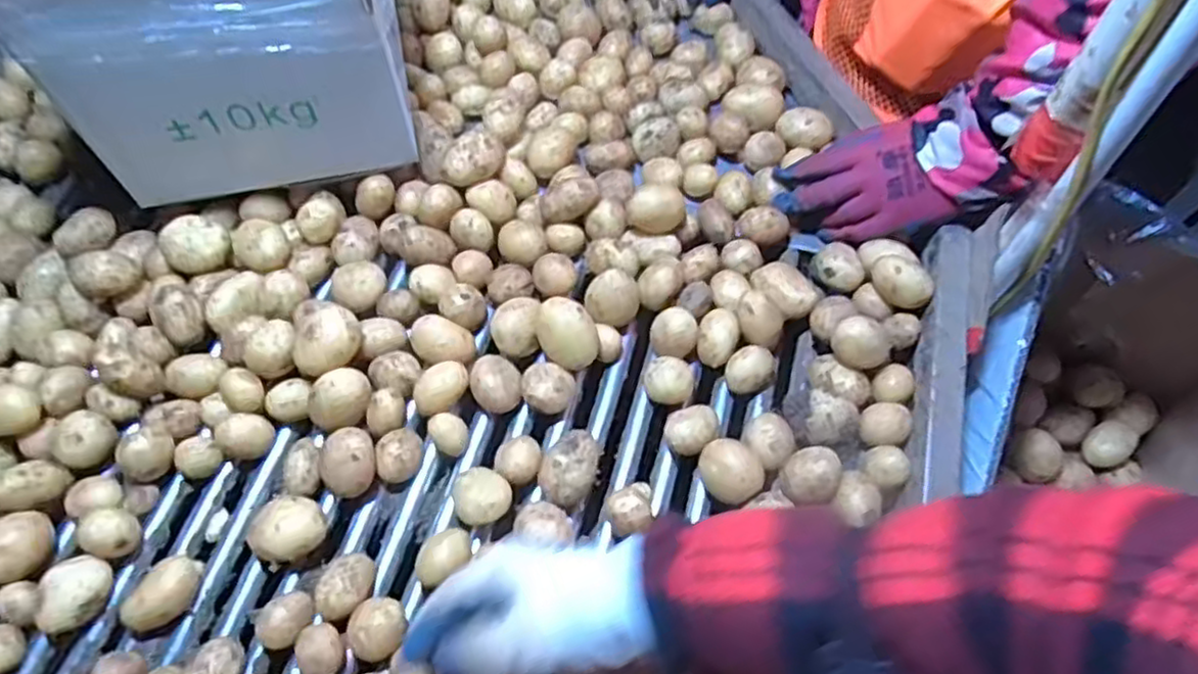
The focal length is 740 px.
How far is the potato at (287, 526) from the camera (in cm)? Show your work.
Endpoints: (248, 531), (328, 531)
Physical size ~ 5.9 cm
Apparent size = 328 - 248 = 80 px
Depth = focal length * physical size / apparent size = 740 * 5.9 / 80 = 54.6 cm
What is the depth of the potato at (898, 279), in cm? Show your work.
Endpoints: (871, 282), (933, 282)
Physical size ~ 5.1 cm
Apparent size = 933 - 871 = 62 px
Depth = focal length * physical size / apparent size = 740 * 5.1 / 62 = 60.9 cm
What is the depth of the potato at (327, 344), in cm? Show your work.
Endpoints: (317, 300), (317, 377)
Physical size ~ 6.1 cm
Apparent size = 377 - 300 = 77 px
Depth = focal length * physical size / apparent size = 740 * 6.1 / 77 = 58.6 cm
